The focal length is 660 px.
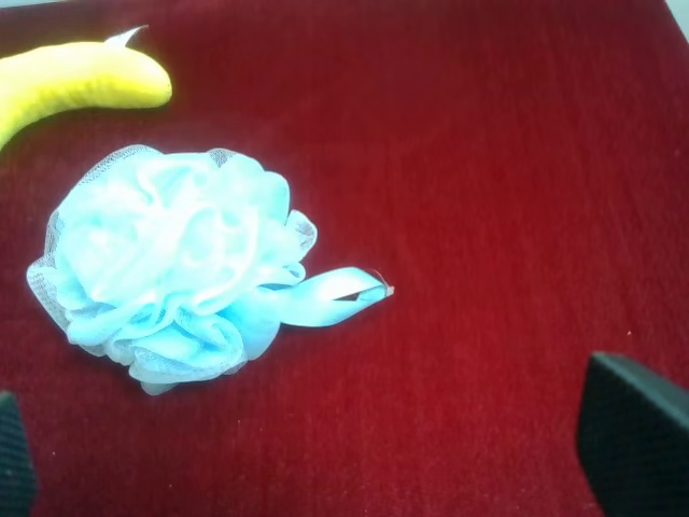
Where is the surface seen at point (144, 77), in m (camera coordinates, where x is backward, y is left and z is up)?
(-0.484, 0.150, 0.142)

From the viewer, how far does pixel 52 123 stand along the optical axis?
51.7cm

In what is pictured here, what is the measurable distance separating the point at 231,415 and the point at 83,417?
0.281 feet

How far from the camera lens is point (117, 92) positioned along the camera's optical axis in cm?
49.2

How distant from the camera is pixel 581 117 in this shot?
486mm

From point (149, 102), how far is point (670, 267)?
1.261ft

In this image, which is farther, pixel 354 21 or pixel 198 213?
pixel 354 21

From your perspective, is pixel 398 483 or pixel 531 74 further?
pixel 531 74

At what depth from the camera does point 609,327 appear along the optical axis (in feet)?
1.287

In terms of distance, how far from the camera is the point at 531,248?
426 millimetres

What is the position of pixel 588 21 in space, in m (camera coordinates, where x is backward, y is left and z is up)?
(-0.543, -0.193, 0.204)

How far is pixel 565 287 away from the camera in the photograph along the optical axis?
409 mm

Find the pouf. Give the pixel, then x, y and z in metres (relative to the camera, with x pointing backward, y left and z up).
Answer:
(171,264), at (-0.328, 0.089, 0.004)

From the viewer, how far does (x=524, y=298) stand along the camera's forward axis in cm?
40.6

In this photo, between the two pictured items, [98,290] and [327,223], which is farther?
[327,223]

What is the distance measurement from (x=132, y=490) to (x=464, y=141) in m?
0.316

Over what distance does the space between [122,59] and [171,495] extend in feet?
1.009

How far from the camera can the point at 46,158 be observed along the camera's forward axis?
19.52 inches
